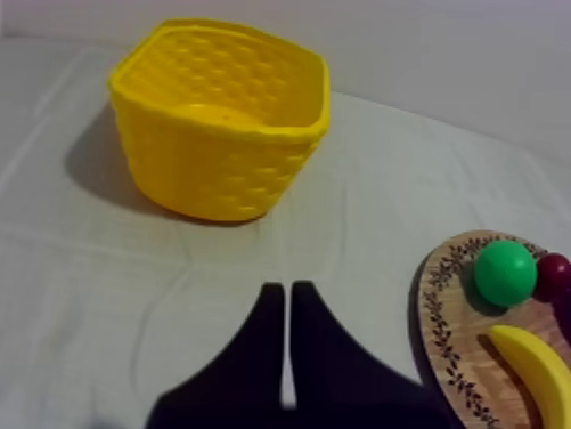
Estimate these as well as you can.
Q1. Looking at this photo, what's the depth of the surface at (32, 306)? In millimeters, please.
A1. 295

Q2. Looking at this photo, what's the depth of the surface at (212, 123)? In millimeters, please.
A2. 324

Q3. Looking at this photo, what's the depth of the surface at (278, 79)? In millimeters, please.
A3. 506

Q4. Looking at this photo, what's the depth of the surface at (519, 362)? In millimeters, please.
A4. 350

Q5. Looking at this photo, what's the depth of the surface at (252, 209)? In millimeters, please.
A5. 407

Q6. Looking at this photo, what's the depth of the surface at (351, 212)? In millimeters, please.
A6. 490

